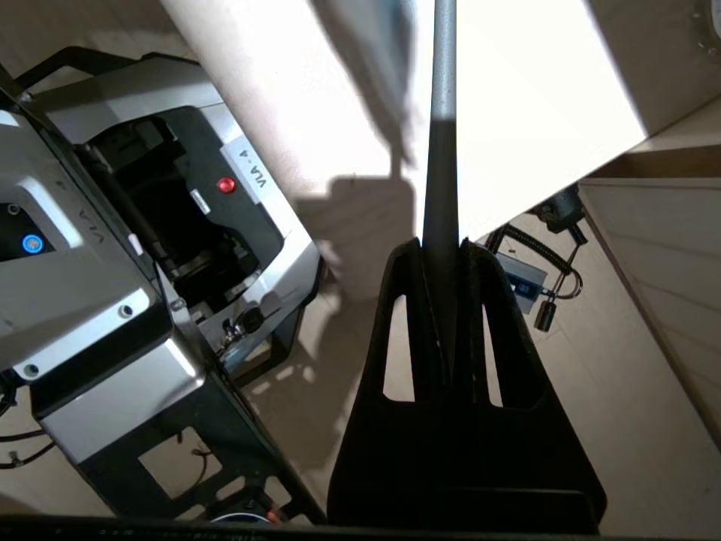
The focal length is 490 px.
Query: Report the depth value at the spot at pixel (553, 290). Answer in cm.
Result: 106.4 centimetres
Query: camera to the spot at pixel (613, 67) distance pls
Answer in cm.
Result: 27.6 centimetres
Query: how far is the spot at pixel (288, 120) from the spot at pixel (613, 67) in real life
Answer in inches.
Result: 7.6 inches
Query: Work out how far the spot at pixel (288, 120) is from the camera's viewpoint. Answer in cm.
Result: 28.2 centimetres
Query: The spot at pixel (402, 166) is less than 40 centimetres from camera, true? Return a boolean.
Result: True
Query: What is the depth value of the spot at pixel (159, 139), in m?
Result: 0.805 metres
